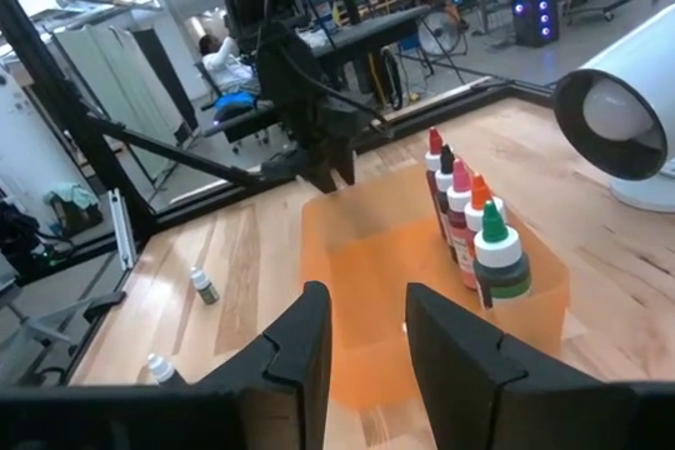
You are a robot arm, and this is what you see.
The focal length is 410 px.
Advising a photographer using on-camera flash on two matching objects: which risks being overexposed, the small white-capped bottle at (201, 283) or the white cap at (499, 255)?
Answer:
the white cap
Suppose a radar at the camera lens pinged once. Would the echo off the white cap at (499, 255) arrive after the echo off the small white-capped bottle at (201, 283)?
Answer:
no
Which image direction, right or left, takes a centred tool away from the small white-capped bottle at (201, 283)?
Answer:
right
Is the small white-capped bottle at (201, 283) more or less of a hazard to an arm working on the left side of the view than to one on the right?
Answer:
more
